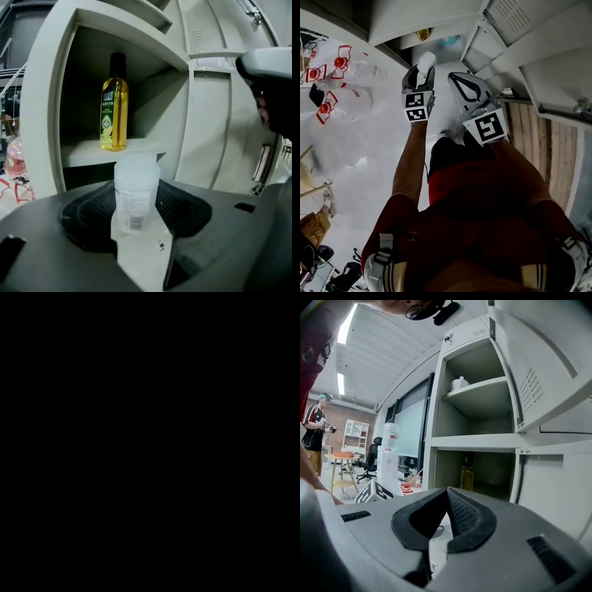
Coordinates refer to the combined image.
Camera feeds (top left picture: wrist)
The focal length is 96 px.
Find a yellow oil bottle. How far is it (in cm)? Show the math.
Position in the image: (113, 115)
Edge pixels: (100, 101), (128, 102)
Size in pixels = sqrt((128 - 100)^2 + (102 - 101)^2) = 28 px
True size ≈ 5.6 cm
Depth = focal length * true size / size in pixels = 96 * 5.6 / 28 = 19.2 cm
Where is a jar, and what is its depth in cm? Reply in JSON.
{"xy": [135, 191], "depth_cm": 7.6}
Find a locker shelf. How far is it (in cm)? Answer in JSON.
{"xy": [88, 155], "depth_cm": 15.7}
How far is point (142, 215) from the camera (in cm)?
7.9
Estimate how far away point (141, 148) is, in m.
0.22
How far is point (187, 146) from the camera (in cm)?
21.6
